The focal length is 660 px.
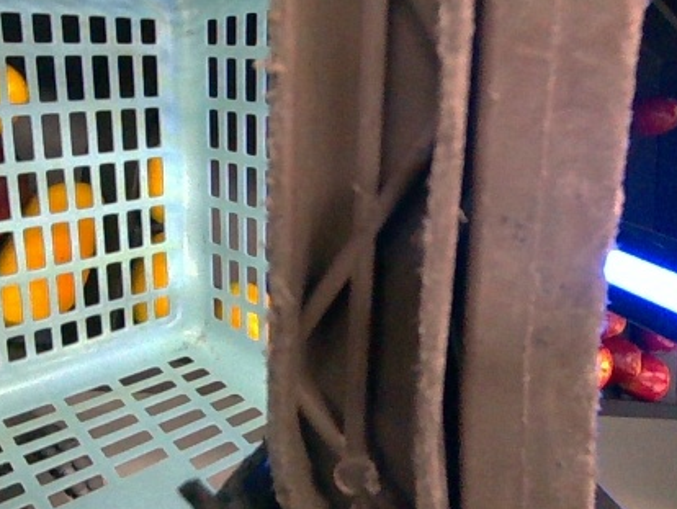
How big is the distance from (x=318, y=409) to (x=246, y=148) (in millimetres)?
271

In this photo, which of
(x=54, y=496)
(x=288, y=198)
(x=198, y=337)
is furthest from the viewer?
(x=198, y=337)

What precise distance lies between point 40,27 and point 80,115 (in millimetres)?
46

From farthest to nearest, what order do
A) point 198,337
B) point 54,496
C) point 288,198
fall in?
point 198,337 > point 54,496 > point 288,198

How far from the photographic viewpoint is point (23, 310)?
1.064 ft

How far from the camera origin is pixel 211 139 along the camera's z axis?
352mm

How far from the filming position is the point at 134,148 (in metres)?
0.344

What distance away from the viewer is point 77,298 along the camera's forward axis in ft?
1.116

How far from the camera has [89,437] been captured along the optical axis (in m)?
0.310

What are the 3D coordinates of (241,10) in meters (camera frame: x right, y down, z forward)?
(-0.047, -0.117, 0.307)

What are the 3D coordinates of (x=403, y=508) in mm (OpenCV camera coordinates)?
(8, 30, 78)

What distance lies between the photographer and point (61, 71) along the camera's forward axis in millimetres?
307

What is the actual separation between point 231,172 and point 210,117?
0.105ft

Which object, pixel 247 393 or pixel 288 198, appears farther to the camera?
pixel 247 393

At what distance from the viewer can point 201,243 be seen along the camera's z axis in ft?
1.219

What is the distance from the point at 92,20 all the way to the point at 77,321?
0.156m

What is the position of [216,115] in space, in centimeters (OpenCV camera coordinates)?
(-6.5, -7.4, 34.5)

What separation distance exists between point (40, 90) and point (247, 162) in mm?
108

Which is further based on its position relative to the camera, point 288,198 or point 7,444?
point 7,444

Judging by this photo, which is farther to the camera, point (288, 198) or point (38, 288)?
point (38, 288)

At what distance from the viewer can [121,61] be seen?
1.098 feet

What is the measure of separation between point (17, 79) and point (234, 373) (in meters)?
0.186

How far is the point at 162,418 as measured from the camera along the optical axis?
1.068 ft
